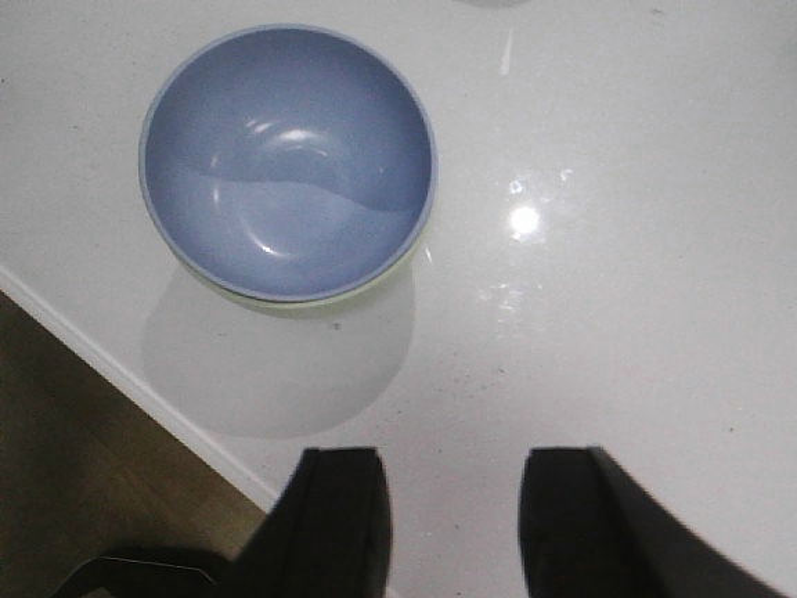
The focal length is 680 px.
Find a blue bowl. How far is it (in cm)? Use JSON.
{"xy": [291, 165], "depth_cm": 37.3}
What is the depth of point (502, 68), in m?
0.438
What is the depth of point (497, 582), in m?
0.315
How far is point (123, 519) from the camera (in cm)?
106.3
